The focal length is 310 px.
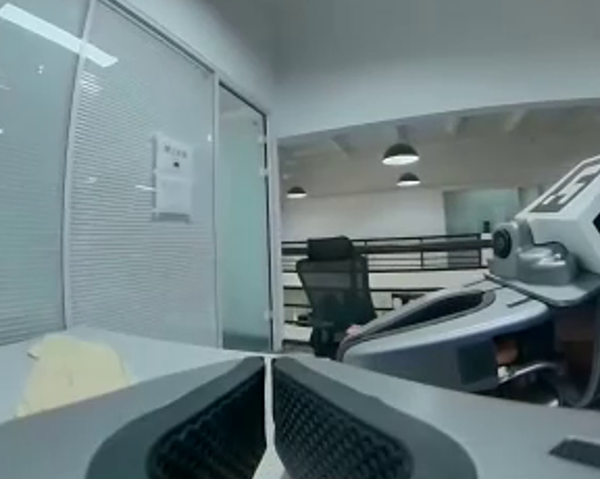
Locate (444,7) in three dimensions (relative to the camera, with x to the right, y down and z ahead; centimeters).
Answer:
(141.2, -211.4, 239.1)

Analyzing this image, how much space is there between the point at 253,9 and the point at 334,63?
0.98 m

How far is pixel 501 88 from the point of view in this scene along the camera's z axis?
231.3 centimetres

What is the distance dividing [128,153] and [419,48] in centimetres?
261.9

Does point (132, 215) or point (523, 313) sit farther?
point (132, 215)

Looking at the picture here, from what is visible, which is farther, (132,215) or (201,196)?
(201,196)

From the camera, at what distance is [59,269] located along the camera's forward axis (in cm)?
104.7

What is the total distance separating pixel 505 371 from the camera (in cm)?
13.0

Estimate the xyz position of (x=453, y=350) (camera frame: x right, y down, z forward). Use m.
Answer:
(0.065, 0.048, 0.127)

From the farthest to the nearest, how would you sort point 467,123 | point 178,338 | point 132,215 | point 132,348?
point 467,123 > point 178,338 > point 132,215 > point 132,348

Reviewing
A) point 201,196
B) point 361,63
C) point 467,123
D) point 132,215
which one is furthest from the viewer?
point 467,123

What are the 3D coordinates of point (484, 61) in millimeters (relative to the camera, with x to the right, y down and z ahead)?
(1650, -1504, 2334)

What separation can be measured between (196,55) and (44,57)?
110.8 centimetres

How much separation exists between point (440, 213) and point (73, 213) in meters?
4.42

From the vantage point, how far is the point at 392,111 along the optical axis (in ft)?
8.68

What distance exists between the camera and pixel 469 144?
416.1 cm

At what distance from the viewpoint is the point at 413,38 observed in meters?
2.53

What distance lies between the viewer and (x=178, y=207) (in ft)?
5.65

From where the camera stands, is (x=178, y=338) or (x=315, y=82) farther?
(x=315, y=82)

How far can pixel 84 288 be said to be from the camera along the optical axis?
45.35 inches

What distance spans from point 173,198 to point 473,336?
69.92 inches

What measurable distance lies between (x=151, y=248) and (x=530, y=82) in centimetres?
315.7

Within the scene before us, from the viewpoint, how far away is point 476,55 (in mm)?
2354
